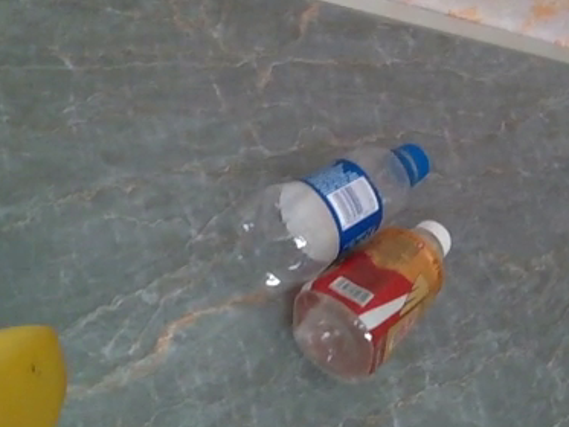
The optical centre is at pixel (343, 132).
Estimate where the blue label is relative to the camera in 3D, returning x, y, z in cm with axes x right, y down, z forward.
(0.6, 4.3, 38.2)
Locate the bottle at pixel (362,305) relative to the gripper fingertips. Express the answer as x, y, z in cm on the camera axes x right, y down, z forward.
(0.9, 6.3, 24.5)
